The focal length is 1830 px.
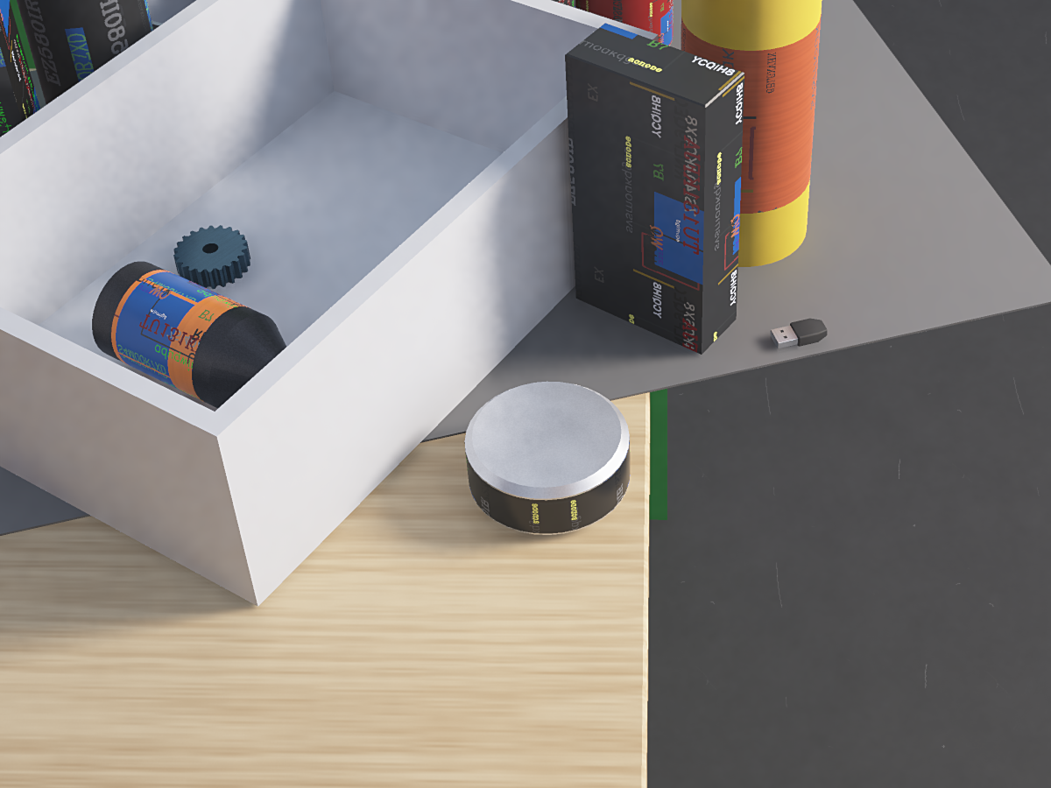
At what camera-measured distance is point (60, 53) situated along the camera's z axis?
1103mm

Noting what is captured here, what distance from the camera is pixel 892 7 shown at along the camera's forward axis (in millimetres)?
2763

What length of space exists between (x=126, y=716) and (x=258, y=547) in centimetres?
10.1

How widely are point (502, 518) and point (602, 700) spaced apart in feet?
0.391

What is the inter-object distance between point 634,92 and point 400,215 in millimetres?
238

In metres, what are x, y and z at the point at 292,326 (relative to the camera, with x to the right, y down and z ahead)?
(-0.135, -0.039, 1.057)

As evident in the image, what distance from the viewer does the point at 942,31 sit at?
2.710m

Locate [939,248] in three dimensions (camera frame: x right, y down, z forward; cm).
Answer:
(24.5, -8.6, 108.1)

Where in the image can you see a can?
[547,458]

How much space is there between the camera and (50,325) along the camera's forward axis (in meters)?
1.069

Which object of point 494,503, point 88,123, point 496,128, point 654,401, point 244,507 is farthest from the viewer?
point 654,401

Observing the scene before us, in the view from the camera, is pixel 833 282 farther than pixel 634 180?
Yes

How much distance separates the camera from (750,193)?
1.040m

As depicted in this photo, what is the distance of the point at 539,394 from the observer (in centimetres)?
96.0

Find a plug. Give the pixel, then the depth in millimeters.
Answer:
(800, 333), 1022 millimeters

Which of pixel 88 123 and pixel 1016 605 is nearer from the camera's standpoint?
pixel 88 123

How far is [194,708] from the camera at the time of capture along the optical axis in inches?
34.17

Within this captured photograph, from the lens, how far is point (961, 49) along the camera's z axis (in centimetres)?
267.3

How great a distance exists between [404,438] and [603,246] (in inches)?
6.28
